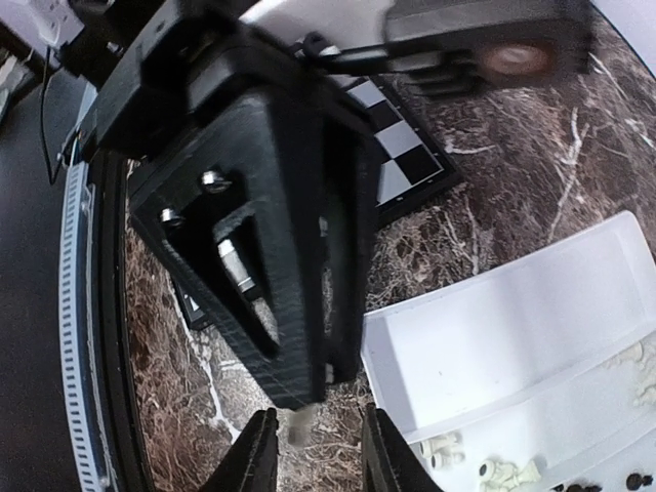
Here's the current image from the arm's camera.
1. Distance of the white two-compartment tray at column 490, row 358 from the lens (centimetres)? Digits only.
25.0
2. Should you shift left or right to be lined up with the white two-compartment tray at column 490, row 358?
right
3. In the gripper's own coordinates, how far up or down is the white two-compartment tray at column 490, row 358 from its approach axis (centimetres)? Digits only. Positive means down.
10.2
